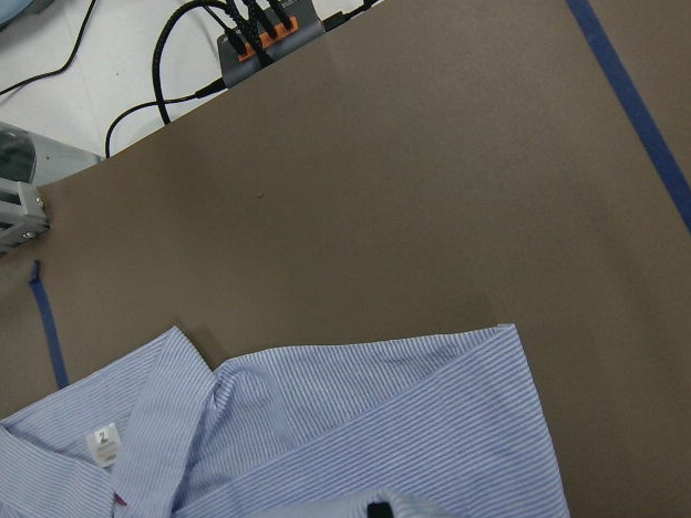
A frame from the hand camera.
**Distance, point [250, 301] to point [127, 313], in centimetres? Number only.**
9

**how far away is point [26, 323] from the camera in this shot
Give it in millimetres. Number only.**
376

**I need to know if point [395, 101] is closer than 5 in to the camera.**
no

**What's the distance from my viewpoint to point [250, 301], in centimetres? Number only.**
32

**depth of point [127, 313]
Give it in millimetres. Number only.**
351

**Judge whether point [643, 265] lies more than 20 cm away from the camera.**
yes

